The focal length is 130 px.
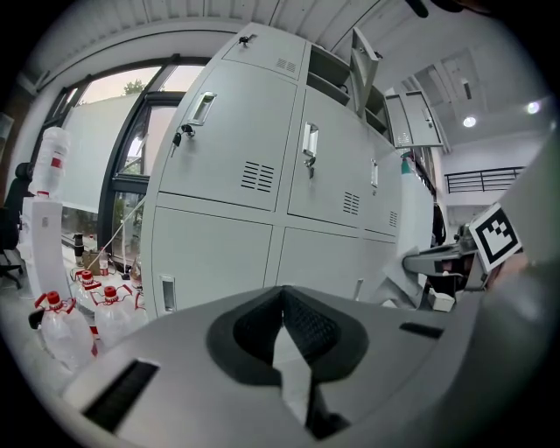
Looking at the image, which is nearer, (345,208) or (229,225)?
(229,225)

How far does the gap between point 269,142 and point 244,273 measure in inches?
12.49

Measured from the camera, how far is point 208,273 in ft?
0.841

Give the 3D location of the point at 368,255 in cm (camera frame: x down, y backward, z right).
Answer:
(11.7, -42.1, 32.0)

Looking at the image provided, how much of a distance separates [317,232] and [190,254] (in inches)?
12.08

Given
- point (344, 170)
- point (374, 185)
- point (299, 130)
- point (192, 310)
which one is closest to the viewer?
point (192, 310)

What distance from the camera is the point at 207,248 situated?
10.06 inches

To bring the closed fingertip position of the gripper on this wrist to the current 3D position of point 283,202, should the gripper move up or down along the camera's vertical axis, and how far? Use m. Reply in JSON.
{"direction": "up", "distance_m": 0.102}

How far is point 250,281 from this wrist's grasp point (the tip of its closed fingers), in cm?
21.0

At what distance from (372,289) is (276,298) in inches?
22.02

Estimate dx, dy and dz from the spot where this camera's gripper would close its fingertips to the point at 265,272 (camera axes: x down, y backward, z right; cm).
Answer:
(6.4, -18.8, -4.4)

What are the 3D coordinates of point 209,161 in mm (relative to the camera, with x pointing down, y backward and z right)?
(-134, -250, -154)

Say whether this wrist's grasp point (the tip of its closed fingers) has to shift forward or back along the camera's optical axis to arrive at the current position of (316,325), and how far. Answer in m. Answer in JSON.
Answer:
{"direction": "back", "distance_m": 0.044}

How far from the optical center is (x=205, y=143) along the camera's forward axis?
243 mm

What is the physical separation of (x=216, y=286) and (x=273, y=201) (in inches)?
9.19

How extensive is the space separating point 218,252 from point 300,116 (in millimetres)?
419

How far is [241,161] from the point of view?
27.2 centimetres

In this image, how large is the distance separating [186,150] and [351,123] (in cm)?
53.4

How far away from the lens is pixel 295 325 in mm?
84

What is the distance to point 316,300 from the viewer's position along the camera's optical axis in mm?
80

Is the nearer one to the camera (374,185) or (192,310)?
(192,310)

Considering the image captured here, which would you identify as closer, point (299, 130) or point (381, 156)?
point (299, 130)

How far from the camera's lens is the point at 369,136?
1.386 ft

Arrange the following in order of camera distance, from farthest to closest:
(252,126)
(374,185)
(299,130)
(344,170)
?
(374,185)
(344,170)
(299,130)
(252,126)

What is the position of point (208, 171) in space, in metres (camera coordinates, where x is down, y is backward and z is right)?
(-0.109, -0.251, -0.154)

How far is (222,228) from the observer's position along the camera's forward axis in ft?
0.870

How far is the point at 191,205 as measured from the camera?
242 millimetres
